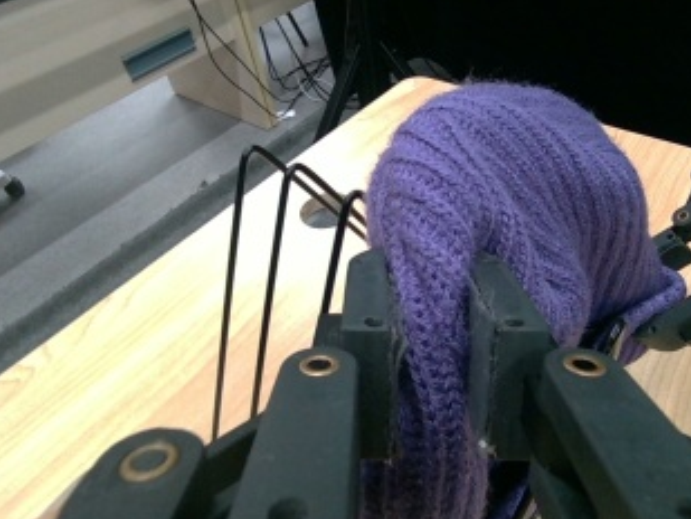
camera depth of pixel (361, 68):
140cm
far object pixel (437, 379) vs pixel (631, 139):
pixel (631, 139)
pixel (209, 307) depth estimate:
39cm
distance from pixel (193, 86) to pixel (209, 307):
163cm
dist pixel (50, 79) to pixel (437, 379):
134cm
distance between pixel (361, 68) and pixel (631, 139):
107cm
